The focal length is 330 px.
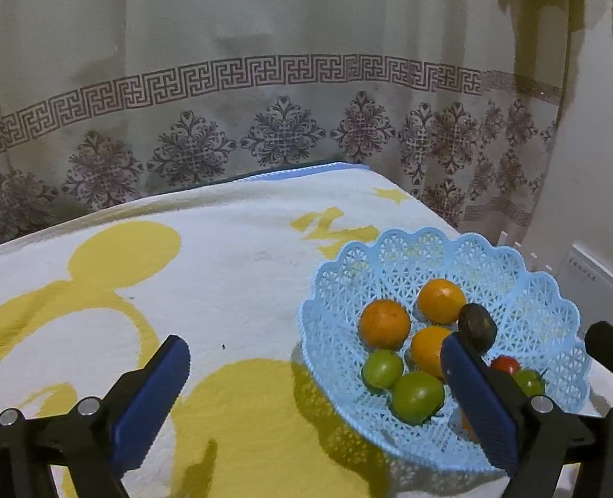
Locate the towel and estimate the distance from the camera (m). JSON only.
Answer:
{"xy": [212, 277], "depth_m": 0.316}

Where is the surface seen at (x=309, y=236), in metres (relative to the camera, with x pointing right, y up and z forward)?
(0.004, 0.014, 0.354)

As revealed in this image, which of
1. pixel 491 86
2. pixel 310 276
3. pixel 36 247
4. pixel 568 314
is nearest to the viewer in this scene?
pixel 568 314

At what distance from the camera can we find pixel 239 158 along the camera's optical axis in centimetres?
53.2

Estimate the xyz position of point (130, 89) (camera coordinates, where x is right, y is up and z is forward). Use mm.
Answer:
(-254, 226, 380)

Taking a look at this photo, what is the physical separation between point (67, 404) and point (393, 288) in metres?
0.303

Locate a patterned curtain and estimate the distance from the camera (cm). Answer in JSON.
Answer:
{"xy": [265, 81], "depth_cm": 46.5}

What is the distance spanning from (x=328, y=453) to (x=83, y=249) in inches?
14.51

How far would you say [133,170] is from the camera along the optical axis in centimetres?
45.9

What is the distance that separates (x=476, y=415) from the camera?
0.079m

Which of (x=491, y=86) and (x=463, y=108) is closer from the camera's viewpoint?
(x=463, y=108)

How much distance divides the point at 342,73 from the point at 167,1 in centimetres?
31.0

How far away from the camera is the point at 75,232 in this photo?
380 millimetres

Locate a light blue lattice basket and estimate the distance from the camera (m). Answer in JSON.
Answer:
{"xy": [547, 315], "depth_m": 0.214}

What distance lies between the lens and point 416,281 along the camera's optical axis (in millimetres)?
284

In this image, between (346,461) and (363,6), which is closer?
(346,461)

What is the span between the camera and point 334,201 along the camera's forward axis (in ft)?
1.336

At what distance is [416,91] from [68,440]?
1.878 ft

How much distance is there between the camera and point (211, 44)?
0.394 m

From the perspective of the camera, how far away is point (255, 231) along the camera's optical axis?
1.220ft
